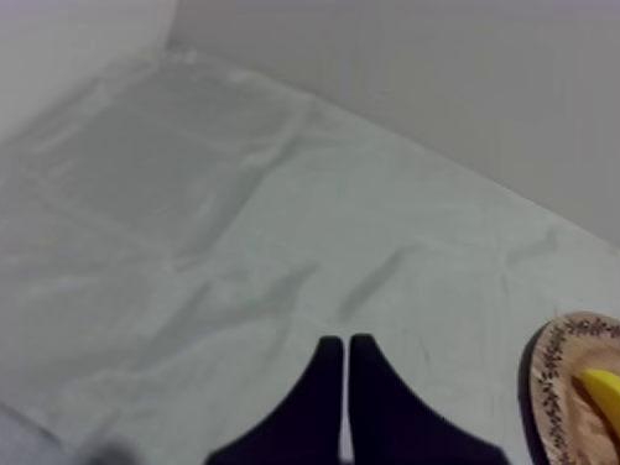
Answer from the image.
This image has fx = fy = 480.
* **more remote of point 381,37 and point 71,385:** point 381,37
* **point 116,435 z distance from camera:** 10.1 inches
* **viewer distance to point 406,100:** 25.4 inches
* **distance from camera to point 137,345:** 12.3 inches
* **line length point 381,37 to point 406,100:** 3.8 inches
